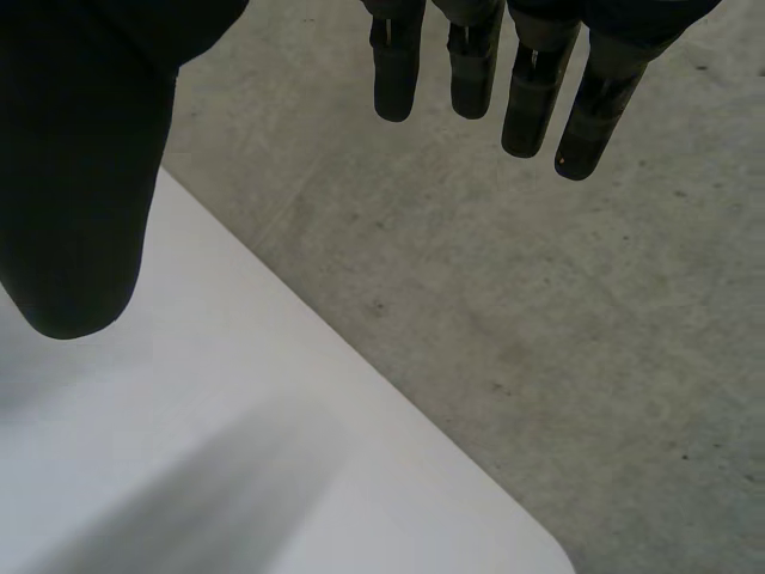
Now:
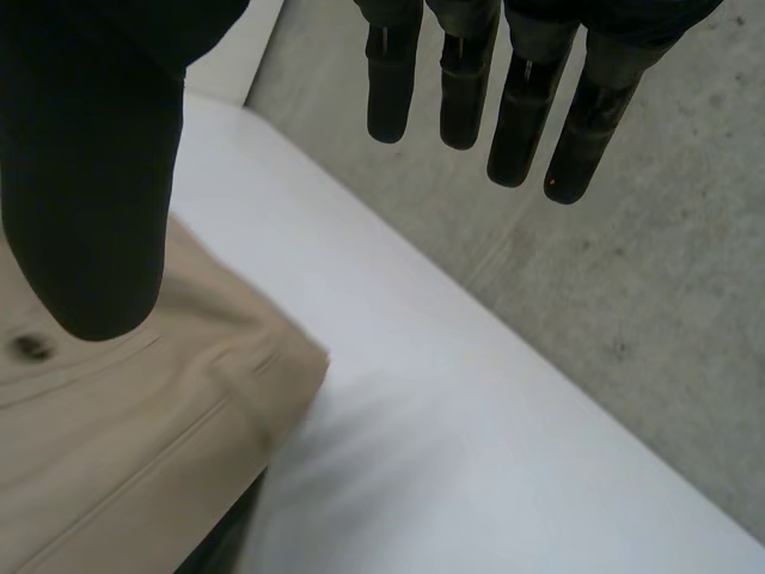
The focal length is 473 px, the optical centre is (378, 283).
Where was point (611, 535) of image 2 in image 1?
[338, 453]
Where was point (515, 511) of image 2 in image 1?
[254, 438]
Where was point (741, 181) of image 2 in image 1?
[466, 174]
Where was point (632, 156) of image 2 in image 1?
[393, 143]
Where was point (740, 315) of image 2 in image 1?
[461, 280]
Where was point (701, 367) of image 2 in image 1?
[434, 322]
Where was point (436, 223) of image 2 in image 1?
[228, 186]
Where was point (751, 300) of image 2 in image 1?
[468, 269]
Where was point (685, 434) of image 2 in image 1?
[421, 375]
